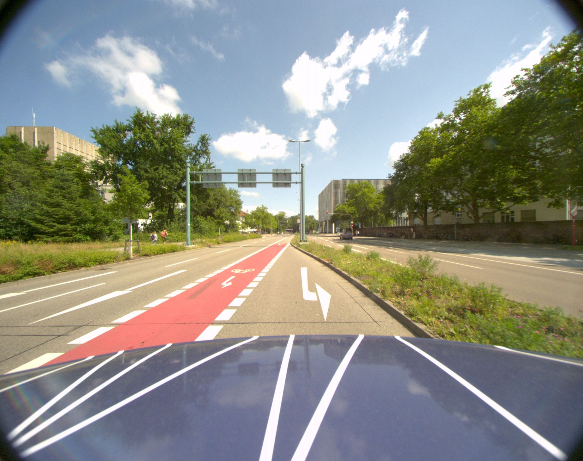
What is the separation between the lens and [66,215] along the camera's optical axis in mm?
17847

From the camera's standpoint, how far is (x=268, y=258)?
12.3 m

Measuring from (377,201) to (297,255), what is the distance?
46.3m

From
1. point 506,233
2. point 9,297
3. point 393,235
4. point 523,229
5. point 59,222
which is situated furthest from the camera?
point 393,235

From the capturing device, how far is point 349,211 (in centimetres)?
5291

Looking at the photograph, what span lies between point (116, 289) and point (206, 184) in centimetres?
1438

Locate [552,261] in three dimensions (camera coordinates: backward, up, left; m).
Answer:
(-11.10, -1.58, -14.09)

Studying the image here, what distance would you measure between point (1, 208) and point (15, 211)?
3.14ft

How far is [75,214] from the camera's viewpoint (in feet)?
62.1

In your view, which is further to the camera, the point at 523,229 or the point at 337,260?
the point at 523,229

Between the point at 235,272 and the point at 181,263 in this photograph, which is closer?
the point at 235,272

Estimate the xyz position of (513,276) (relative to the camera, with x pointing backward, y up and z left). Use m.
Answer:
(-7.45, -1.57, -8.03)

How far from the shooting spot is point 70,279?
812 cm

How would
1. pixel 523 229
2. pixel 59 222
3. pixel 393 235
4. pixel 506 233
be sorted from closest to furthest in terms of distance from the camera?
pixel 59 222 < pixel 523 229 < pixel 506 233 < pixel 393 235

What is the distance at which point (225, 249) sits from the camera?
18.8 meters

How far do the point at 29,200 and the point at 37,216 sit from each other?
16.0ft

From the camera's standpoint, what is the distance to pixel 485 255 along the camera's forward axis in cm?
1443

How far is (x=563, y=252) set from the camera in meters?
13.2

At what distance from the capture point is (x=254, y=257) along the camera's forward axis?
42.4 feet

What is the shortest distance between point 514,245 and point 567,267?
1236 cm

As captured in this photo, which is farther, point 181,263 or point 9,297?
point 181,263

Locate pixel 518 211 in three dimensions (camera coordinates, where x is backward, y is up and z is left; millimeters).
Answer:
(-29666, 3018, -32670)

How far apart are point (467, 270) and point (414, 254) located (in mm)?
6301
